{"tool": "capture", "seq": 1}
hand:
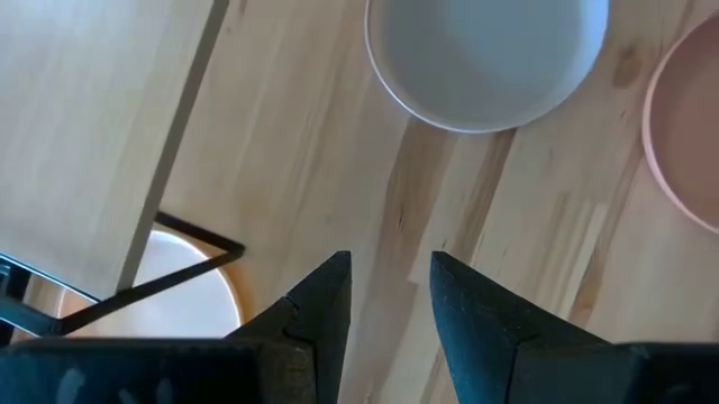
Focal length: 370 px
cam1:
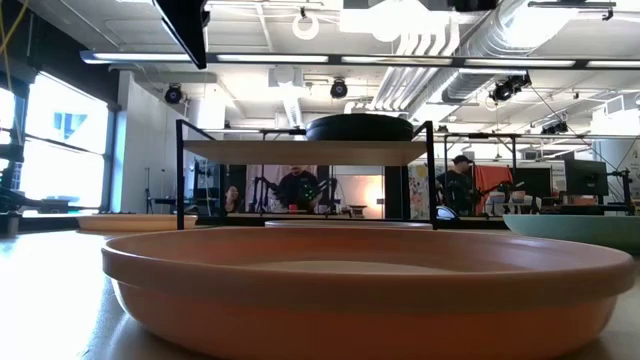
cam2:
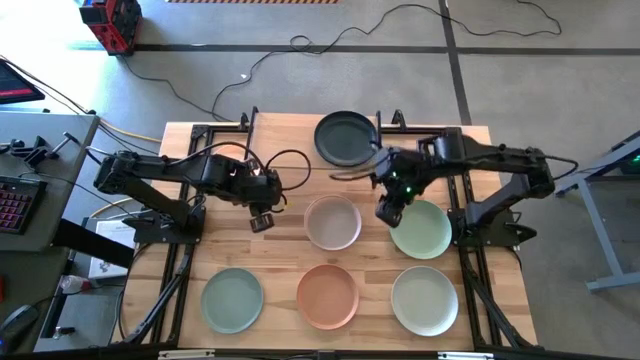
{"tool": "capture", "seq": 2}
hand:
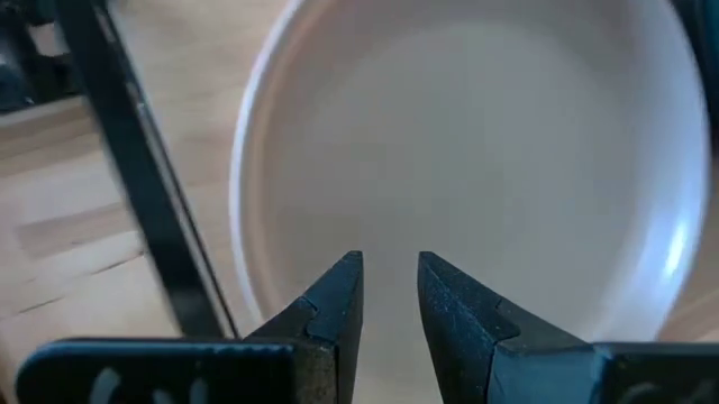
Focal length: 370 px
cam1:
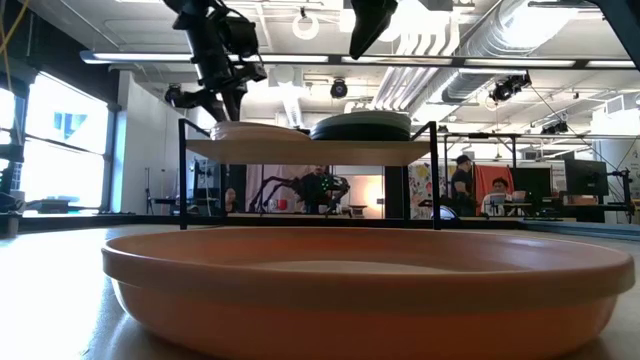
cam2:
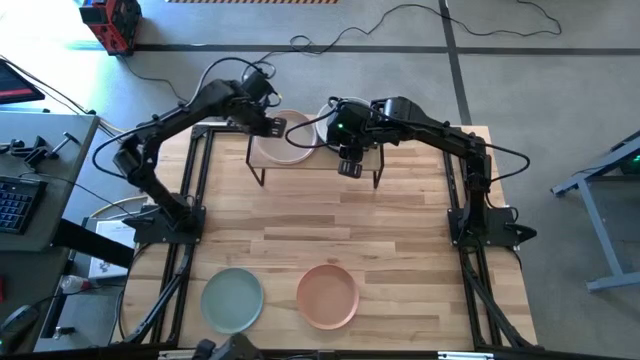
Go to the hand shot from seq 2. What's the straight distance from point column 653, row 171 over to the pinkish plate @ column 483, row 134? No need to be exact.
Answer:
Approx. 81 mm.
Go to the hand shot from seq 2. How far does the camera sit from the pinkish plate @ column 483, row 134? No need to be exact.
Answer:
Approx. 152 mm.
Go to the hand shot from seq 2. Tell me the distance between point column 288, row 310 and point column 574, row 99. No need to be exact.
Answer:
Approx. 152 mm.
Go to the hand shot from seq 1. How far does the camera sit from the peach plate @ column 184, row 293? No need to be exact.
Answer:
Approx. 346 mm.
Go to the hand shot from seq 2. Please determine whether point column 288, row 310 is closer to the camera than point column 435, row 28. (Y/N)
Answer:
Y.
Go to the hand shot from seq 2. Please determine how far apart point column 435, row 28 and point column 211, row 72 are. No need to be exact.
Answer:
Approx. 84 mm.
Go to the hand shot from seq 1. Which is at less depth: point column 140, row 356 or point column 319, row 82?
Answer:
Point column 140, row 356.
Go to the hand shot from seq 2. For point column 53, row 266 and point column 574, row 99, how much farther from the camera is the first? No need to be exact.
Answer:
Approx. 88 mm.
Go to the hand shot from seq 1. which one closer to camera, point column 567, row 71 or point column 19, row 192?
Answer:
Point column 19, row 192.
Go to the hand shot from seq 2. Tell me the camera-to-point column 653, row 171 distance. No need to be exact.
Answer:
Approx. 161 mm.
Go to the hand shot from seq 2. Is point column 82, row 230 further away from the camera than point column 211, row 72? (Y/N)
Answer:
Y.
